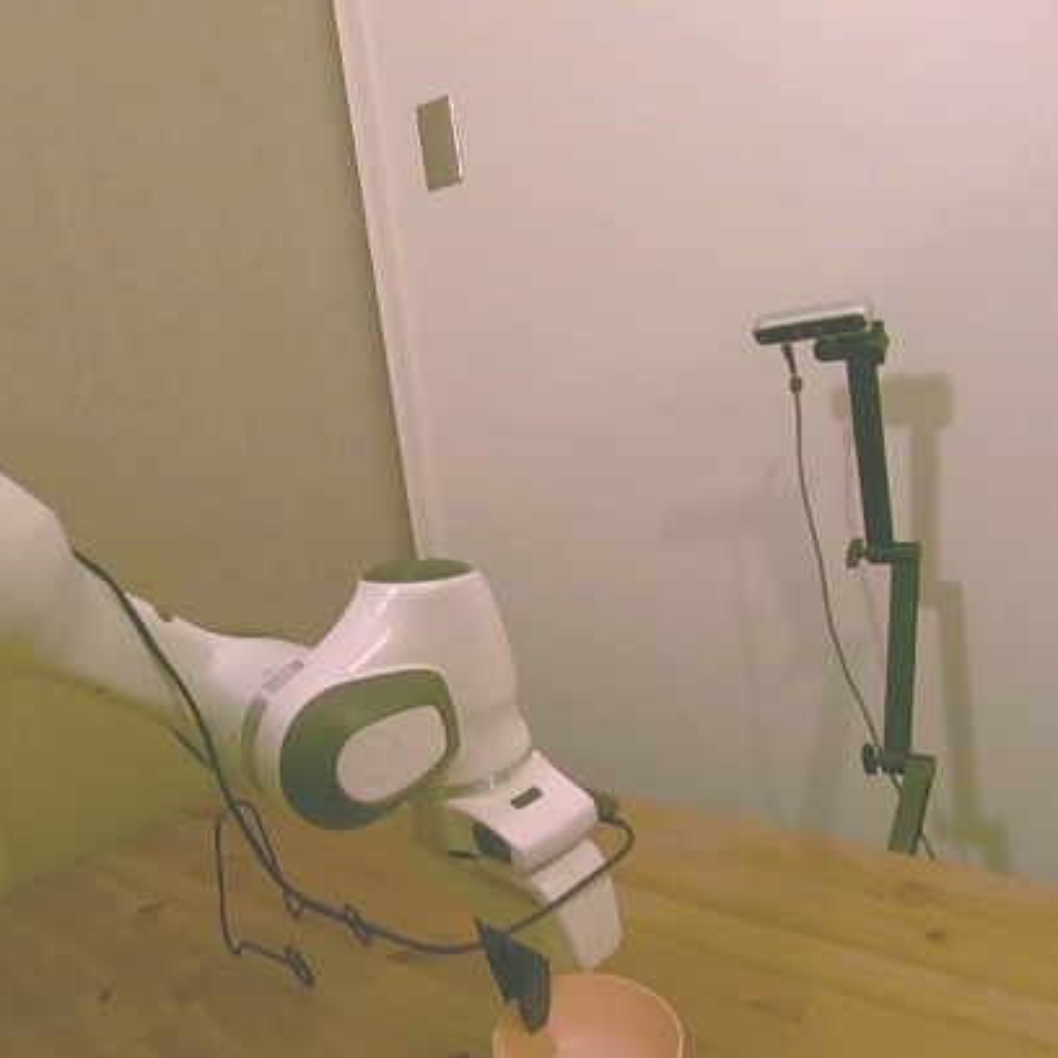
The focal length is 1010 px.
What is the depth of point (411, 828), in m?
0.72
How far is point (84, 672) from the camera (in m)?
0.57
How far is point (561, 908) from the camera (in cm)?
59.3
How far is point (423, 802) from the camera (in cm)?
63.2
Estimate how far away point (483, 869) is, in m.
0.67
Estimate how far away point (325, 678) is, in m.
0.56
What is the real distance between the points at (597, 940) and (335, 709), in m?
0.22
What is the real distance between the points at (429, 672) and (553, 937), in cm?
18.6
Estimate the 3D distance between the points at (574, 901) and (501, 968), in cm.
14.4
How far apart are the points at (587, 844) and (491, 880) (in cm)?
7.9
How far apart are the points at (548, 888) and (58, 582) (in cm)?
31.7
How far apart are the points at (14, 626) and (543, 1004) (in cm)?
45.3
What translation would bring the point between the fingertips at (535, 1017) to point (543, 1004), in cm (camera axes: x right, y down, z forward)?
0.5, -1.4, -1.3
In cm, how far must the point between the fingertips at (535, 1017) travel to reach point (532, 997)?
3.3
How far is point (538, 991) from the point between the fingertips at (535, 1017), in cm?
3.4
